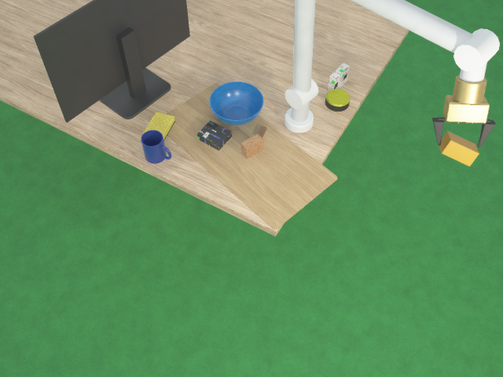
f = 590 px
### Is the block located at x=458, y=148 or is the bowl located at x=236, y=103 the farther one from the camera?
the bowl

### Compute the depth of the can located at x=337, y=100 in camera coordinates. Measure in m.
2.03 m

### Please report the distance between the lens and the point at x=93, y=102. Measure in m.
1.95 m

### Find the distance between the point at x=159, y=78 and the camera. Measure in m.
2.13 m

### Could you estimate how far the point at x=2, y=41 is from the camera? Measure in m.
2.26 m

